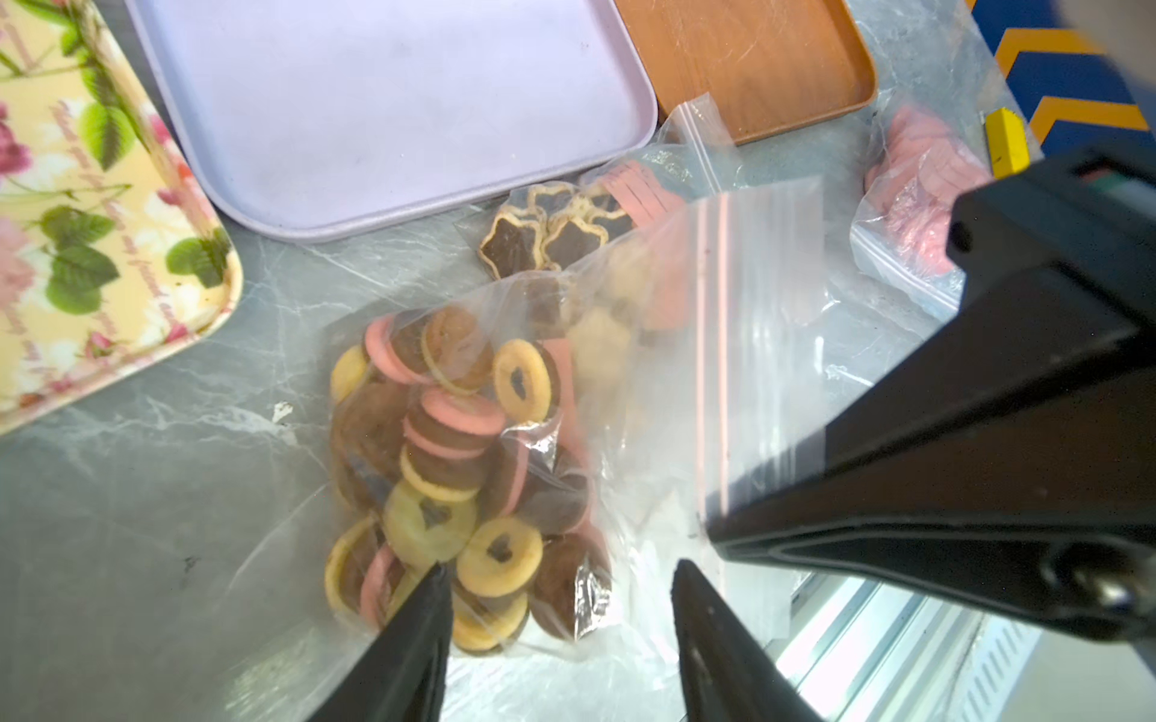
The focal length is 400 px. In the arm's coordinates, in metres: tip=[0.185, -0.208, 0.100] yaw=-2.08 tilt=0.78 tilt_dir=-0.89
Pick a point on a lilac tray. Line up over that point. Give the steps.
Lilac tray: at (355, 114)
Going straight down, the gripper lands at: (497, 528)
Gap right in the image ≈ -0.072 m
Gap up in the image ≈ 0.170 m
Image right, in the arm's axes = (cos(yaw), sin(yaw)) = (cos(-2.08), sin(-2.08)) = (-0.487, -0.873)
Image up, in the arm's axes = (-sin(yaw), cos(yaw)) = (0.873, -0.487)
Move = gap right * image right + gap up * image up = -0.072 * (-0.487, -0.873) + 0.170 * (0.873, -0.487) = (0.183, -0.020) m
New position = tip + move = (0.185, -0.208) + (0.183, -0.020) = (0.368, -0.228) m
Length of the move = sqrt(0.183^2 + (-0.020)^2) = 0.184 m
Already lined up (within 0.02 m)? 0.184 >= 0.02, so no
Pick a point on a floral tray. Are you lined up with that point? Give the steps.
Floral tray: at (118, 257)
Going straight down, the gripper lands at: (497, 528)
Gap right in the image ≈ -0.140 m
Gap up in the image ≈ 0.093 m
Image right, in the arm's axes = (cos(yaw), sin(yaw)) = (cos(-2.08), sin(-2.08)) = (-0.487, -0.873)
Image up, in the arm's axes = (-sin(yaw), cos(yaw)) = (0.873, -0.487)
Move = gap right * image right + gap up * image up = -0.140 * (-0.487, -0.873) + 0.093 * (0.873, -0.487) = (0.149, 0.077) m
New position = tip + move = (0.185, -0.208) + (0.149, 0.077) = (0.334, -0.131) m
Length of the move = sqrt(0.149^2 + 0.077^2) = 0.168 m
Lined up (within 0.02 m)? 0.168 >= 0.02, so no
